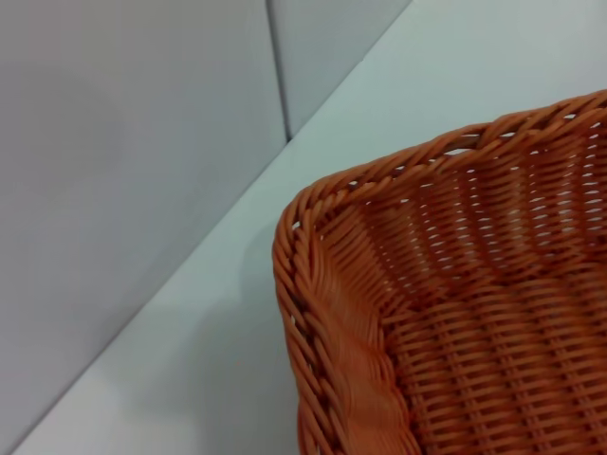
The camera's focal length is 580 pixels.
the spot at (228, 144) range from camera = 30 cm
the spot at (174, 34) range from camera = 23 cm
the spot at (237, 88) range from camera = 28 cm
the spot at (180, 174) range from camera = 28 cm
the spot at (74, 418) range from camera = 28 cm
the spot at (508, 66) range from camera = 37 cm
